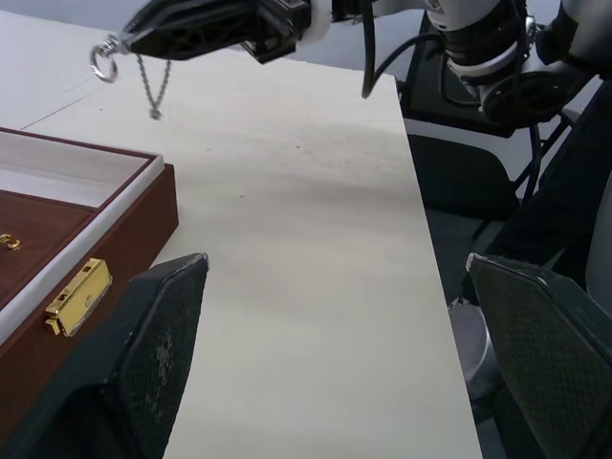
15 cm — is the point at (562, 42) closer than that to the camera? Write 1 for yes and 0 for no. 0
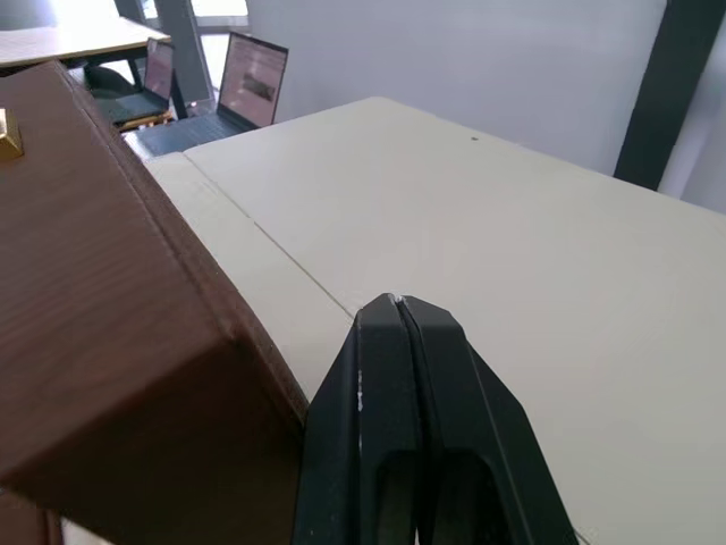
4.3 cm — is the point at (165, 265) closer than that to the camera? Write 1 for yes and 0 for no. 0
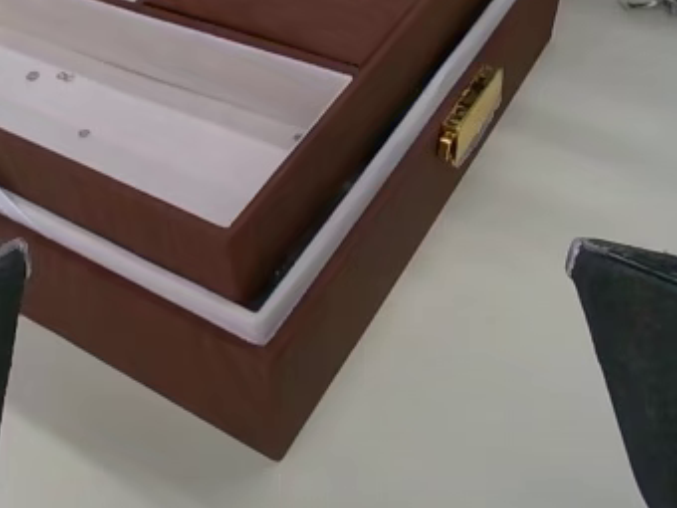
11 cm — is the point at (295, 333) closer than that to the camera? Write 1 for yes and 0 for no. 0
